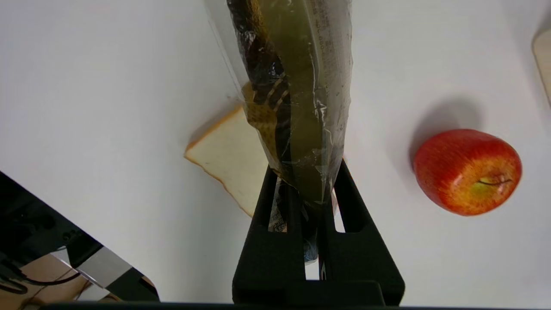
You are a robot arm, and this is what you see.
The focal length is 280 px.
From the viewpoint of this photo, the surface at [529, 133] is twelve inches away.
The z-distance from the camera to the surface at [235, 241] is twelve inches.
Between the surface at [252, 241] and the surface at [223, 178], the one more in the foreground is the surface at [252, 241].
Going straight from the surface at [252, 241] to the surface at [223, 178] covers seven inches.
The camera is separated from the surface at [322, 189] by three inches.
Relative to the camera, the surface at [152, 161] sits at a depth of ten inches.
